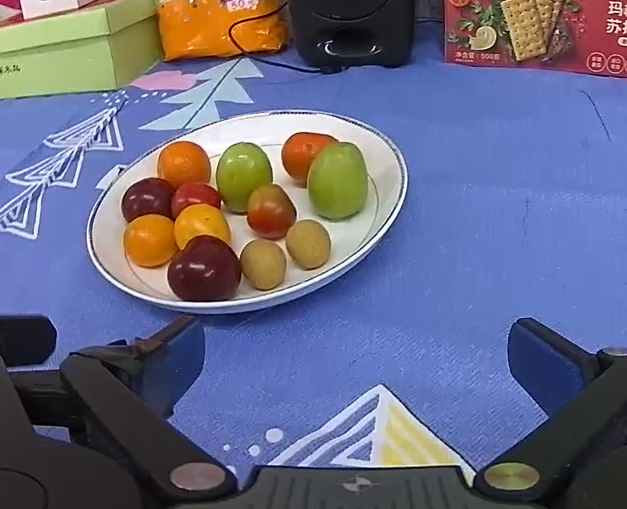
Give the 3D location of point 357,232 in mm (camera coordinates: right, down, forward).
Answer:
(25, -13, 304)

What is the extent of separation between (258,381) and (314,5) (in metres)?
0.36

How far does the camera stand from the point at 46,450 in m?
0.06

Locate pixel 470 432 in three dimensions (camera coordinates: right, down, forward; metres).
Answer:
(0.062, 0.073, 0.202)

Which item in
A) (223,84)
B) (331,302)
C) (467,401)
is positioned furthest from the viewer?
(223,84)

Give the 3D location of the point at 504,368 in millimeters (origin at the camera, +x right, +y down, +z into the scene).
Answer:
(84, 52, 225)

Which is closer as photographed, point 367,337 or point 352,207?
point 367,337

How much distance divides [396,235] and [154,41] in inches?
16.39

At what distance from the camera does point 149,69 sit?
1.853 feet

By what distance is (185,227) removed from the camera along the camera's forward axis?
0.950 ft

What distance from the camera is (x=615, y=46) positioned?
403 mm

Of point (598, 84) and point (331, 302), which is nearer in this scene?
point (331, 302)

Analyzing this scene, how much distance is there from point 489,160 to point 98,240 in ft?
0.86

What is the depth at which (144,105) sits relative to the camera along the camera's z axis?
1.609ft

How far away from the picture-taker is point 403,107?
1.382 feet

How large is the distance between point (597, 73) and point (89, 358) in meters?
0.49

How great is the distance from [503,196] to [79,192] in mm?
307

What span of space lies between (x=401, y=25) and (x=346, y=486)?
1.526 feet

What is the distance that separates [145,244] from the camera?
0.30 meters

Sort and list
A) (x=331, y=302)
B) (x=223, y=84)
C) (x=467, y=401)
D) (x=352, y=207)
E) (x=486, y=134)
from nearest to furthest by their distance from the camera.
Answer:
(x=467, y=401) < (x=331, y=302) < (x=352, y=207) < (x=486, y=134) < (x=223, y=84)

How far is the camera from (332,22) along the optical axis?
1.524 feet

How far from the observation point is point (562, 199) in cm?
31.3

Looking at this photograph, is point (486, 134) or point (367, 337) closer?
point (367, 337)
